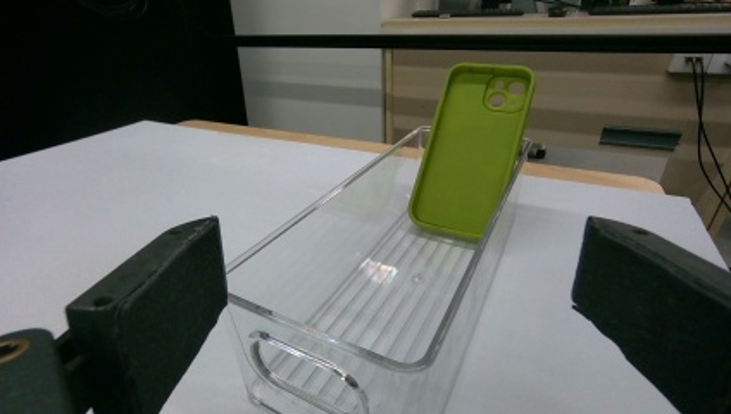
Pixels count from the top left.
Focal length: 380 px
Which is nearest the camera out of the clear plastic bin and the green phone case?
the clear plastic bin

